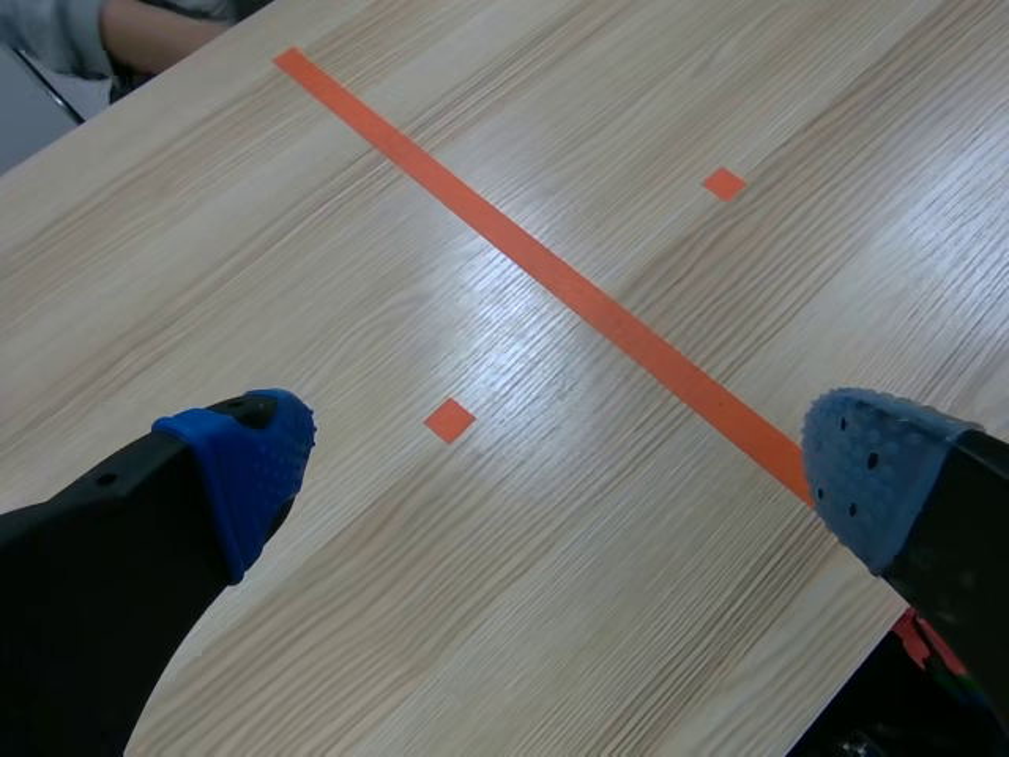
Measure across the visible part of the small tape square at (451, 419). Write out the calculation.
Physical size: about 2.0 cm
Opposite edges: (436, 434), (463, 408)
Apparent size = sqrt((463 - 436)^2 + (434 - 408)^2) = 37 px
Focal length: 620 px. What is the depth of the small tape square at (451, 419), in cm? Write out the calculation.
Depth = focal length * physical size / apparent size = 620 * 2.0 / 37 = 33.5 cm
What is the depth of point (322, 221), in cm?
38.9
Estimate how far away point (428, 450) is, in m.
0.319
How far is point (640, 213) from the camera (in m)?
0.359
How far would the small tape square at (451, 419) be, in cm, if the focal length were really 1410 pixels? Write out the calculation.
Depth = focal length * physical size / apparent size = 1410 * 2.0 / 37 = 76.2 cm
